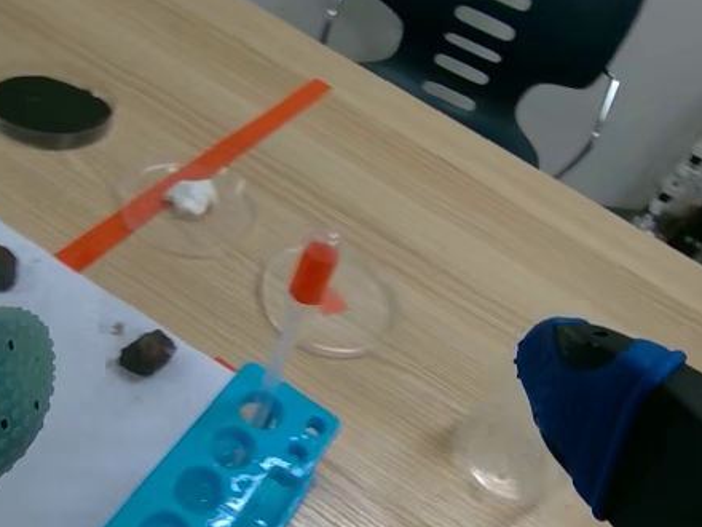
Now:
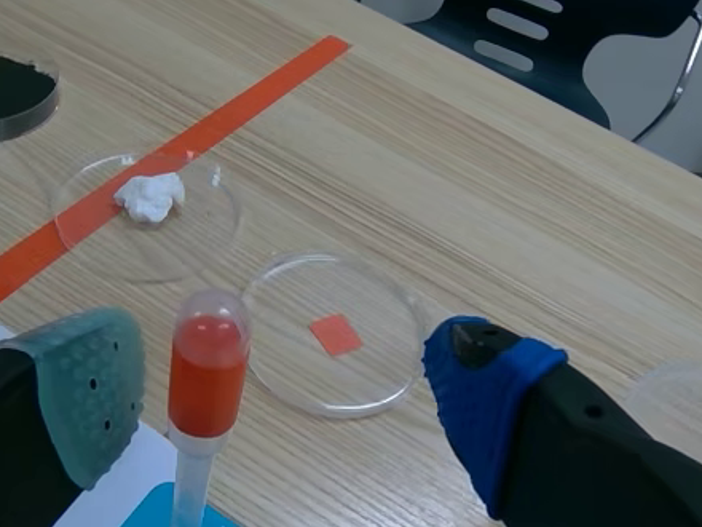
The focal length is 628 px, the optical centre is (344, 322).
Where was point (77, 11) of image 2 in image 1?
[118, 49]
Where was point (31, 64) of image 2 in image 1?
[89, 91]
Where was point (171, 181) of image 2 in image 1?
[207, 185]
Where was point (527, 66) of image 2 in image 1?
[469, 106]
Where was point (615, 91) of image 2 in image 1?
[544, 131]
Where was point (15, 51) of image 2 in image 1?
[77, 80]
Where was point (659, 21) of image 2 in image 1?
[578, 75]
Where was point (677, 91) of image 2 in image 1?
[593, 135]
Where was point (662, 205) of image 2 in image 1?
[567, 223]
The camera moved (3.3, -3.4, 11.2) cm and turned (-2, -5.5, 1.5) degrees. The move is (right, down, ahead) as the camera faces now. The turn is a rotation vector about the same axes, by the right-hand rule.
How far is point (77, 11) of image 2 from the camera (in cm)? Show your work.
Match in image 1: (118, 49)
Lens distortion: small
Corrected for the turn = (118, 49) rotated by (2, 5.5, -1.5) degrees = (174, 36)
Disparity in x = 174 - 77 = 97 px
Pixels from centre = 174 - 344 = -170 px
Depth = (focal length × move right - pixels from centre × move ahead) / disparity = (628 × 3.3 - (-170) × 11.2) / 97 = (2072.4 - (-1904)) / 97 = 3976.4 / 97 = 41.0 cm
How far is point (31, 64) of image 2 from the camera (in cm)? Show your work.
Match in image 1: (89, 91)
Lens distortion: small
Corrected for the turn = (89, 91) rotated by (2, 5.5, -1.5) degrees = (148, 80)
Disparity in x = 148 - 31 = 117 px
Pixels from centre = 148 - 344 = -196 px
Depth = (focal length × move right - pixels from centre × move ahead) / disparity = (628 × 3.3 - (-196) × 11.2) / 117 = (2072.4 - (-2195.2)) / 117 = 4267.6 / 117 = 36.5 cm
